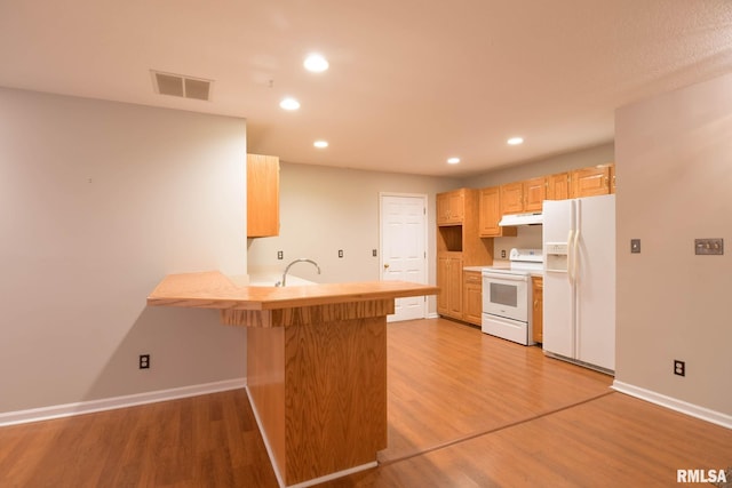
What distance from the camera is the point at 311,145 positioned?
407 cm

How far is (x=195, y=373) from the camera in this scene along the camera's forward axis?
300 centimetres

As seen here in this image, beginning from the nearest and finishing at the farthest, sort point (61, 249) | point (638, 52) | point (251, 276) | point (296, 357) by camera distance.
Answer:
1. point (296, 357)
2. point (638, 52)
3. point (61, 249)
4. point (251, 276)

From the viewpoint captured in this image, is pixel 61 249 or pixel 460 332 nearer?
pixel 61 249

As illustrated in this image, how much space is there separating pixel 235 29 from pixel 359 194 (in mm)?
3597

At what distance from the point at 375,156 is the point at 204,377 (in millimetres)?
3180

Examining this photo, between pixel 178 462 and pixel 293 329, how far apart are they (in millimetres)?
1166

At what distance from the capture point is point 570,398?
9.43 feet

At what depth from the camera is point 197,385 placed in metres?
3.00

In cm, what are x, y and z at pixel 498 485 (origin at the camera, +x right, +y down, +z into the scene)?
(69, 127, 183)

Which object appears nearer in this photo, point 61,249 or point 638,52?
point 638,52

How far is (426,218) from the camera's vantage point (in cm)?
595

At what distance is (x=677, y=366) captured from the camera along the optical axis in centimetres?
264

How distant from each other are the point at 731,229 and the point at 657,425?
1446 mm

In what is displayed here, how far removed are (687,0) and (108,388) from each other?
4.38 metres

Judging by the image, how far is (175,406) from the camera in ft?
9.16

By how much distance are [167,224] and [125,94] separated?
3.36ft

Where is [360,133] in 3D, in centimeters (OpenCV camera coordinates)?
(-5, -115, 362)

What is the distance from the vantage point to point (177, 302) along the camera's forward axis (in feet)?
5.43

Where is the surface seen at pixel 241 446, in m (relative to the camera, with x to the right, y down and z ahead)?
(-0.79, 1.29, 2.21)

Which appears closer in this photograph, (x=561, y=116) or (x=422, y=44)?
(x=422, y=44)

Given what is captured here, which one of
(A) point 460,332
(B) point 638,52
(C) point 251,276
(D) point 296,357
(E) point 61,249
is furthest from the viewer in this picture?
(A) point 460,332

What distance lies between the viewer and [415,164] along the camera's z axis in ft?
16.6
